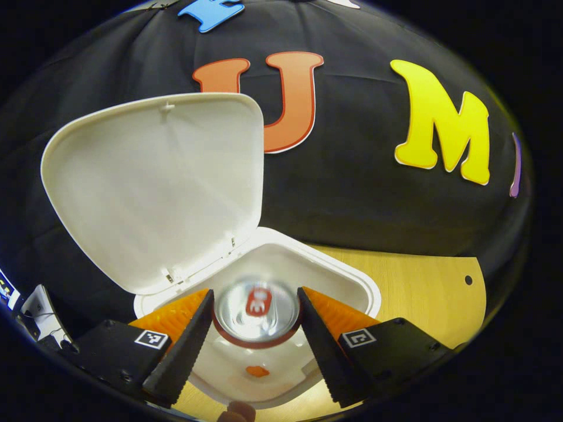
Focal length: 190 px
Input: From this vantage point, how far off is the garbage bin at (x=354, y=279)? Answer in m.
Output: roughly 0.169 m
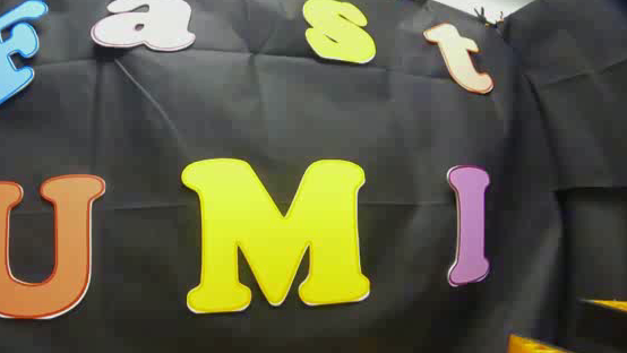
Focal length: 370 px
Input: From this vantage point, how far off is the point at (x=25, y=291)? Answer in m.
Output: roughly 0.424 m
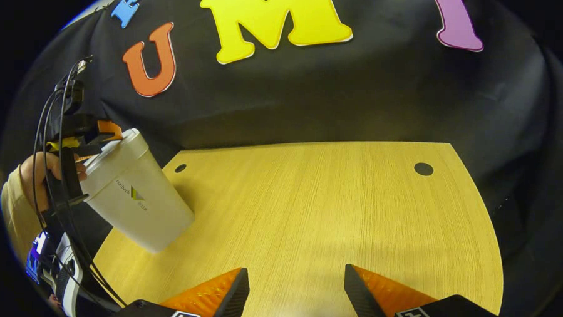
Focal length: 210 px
Input: From this vantage point, how far off is the garbage bin at (x=136, y=198)? Answer in m.
Output: roughly 0.356 m
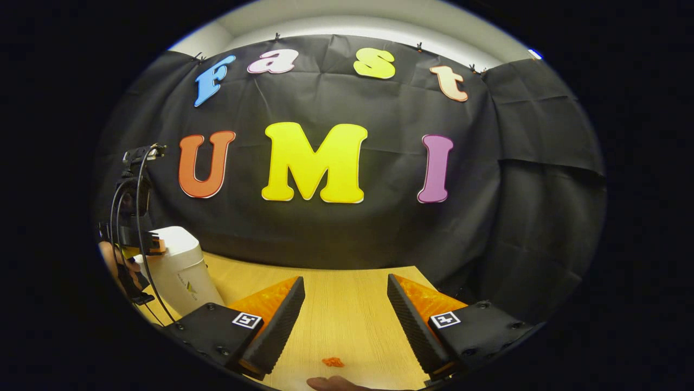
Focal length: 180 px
Input: From this vantage point, how far off is the point at (x=358, y=177)? Answer in m.
Output: roughly 0.620 m
